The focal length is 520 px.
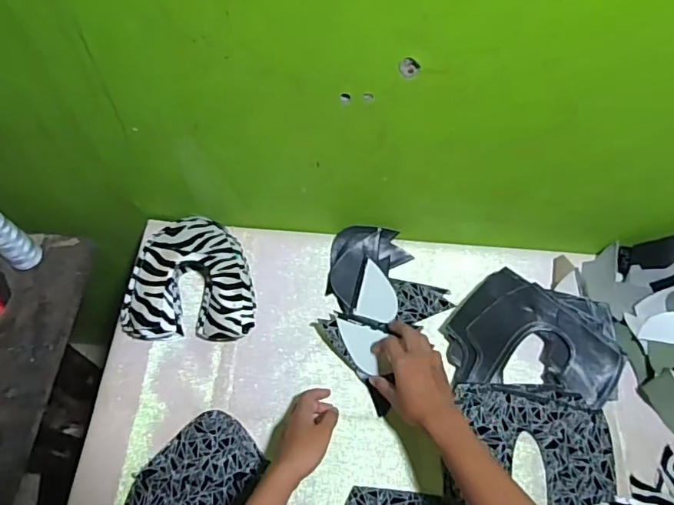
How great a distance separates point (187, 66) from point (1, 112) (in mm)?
304

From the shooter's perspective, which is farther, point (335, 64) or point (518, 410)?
point (518, 410)

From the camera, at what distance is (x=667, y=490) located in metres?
0.658

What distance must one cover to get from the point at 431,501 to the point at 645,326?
1.256ft

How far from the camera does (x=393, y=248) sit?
0.794 metres

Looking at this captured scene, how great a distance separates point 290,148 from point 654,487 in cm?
62.6

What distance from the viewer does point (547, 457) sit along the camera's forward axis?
26.19 inches

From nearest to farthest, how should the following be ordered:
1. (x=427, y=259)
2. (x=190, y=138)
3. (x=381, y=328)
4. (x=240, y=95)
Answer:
(x=240, y=95) < (x=190, y=138) < (x=381, y=328) < (x=427, y=259)

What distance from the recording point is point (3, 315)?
28.22 inches

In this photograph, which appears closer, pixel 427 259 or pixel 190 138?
pixel 190 138

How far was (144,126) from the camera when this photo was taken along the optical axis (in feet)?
2.071

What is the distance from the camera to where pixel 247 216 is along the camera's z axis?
2.623 feet

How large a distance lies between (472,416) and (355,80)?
0.443 metres

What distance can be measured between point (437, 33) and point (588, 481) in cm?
56.2

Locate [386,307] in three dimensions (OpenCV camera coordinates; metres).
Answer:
(0.071, 0.079, 0.745)

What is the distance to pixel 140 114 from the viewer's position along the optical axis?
0.614 meters

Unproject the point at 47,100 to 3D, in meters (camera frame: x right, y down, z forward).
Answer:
(-0.355, -0.186, 0.629)

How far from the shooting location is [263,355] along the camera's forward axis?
0.730 metres

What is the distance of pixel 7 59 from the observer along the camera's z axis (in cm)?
57.0

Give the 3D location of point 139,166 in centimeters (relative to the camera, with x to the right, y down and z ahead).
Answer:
(-27.4, -11.9, 71.3)

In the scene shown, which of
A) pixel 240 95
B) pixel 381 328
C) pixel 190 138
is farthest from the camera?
pixel 381 328

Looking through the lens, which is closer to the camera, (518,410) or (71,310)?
(518,410)

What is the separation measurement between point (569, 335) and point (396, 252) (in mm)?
265
